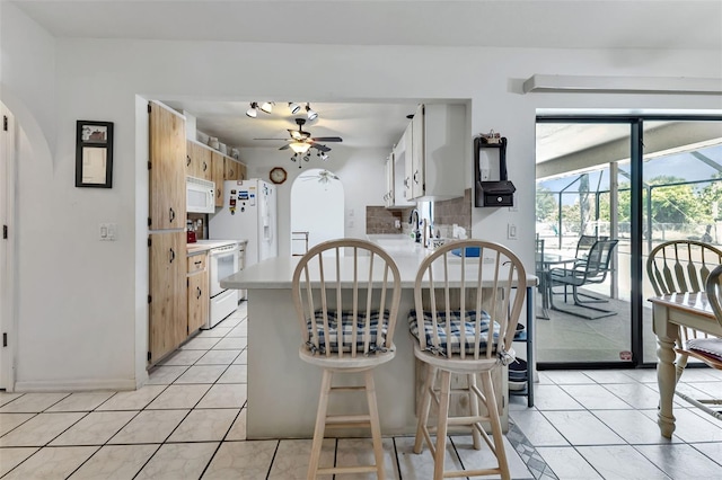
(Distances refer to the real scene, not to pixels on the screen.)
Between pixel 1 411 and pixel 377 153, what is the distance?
16.2 feet

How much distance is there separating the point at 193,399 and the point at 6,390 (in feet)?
4.23

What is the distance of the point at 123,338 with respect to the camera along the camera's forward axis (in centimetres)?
250

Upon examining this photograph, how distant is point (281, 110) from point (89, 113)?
1.80 meters

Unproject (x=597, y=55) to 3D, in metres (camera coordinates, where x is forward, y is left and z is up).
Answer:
(2.60, -1.67, 1.30)

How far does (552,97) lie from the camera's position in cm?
260

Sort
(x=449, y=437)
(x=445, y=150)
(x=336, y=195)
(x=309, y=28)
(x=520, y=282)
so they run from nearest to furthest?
(x=520, y=282), (x=449, y=437), (x=309, y=28), (x=445, y=150), (x=336, y=195)

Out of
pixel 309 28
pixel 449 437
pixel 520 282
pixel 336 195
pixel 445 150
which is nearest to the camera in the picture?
pixel 520 282

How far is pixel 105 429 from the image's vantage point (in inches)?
79.1

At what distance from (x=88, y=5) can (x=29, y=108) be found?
736 mm

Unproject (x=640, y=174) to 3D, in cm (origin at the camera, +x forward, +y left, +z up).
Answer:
(284, -216, 51)

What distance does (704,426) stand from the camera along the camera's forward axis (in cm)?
205

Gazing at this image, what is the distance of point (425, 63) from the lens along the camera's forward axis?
8.39 feet

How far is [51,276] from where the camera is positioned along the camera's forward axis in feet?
8.09

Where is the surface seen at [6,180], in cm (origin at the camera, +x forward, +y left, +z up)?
(242, 233, 39)

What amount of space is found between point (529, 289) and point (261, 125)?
3559 mm

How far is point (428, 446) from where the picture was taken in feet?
5.80

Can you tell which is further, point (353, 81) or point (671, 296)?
point (353, 81)

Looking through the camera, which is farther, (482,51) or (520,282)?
(482,51)

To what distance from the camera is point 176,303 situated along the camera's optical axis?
305 cm

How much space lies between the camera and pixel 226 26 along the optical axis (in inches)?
90.8

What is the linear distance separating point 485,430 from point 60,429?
7.58ft

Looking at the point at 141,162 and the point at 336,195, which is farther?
the point at 336,195
